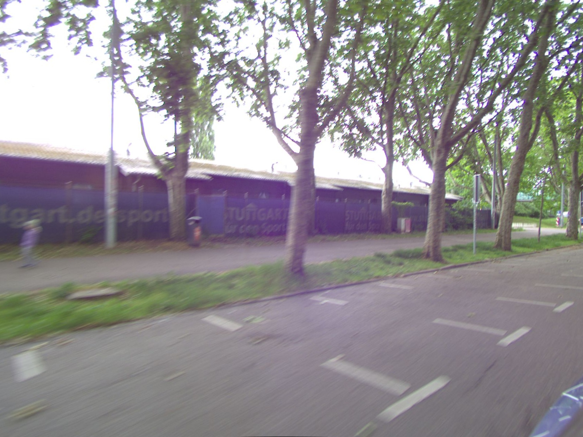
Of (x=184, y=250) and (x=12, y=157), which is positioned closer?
(x=184, y=250)

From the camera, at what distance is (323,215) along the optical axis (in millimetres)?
21447

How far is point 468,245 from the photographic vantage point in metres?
18.1

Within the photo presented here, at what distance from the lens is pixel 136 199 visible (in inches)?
564

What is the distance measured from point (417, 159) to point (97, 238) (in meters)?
36.8

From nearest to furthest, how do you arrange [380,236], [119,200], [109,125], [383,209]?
[109,125] → [119,200] → [380,236] → [383,209]

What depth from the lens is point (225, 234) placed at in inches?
673

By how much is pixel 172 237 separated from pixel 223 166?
11.4 metres

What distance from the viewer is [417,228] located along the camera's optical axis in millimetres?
27189

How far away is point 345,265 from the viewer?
37.8 feet

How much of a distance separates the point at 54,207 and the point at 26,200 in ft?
2.74

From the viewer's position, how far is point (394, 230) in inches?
1023

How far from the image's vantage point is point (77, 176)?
17294 millimetres

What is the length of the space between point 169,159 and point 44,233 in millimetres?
4875

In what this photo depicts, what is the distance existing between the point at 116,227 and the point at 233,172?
10.4 m

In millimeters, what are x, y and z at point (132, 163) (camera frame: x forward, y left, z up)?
(19051, 8494, 2808)

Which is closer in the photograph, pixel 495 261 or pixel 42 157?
pixel 495 261

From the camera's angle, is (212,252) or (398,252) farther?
(398,252)

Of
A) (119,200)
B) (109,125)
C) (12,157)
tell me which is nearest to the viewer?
(109,125)

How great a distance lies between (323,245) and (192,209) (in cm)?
599

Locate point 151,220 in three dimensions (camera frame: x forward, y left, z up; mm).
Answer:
(14753, 5774, -62)

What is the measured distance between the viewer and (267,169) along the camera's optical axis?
2835cm

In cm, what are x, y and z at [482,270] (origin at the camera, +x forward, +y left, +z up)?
(1136, -593, -155)
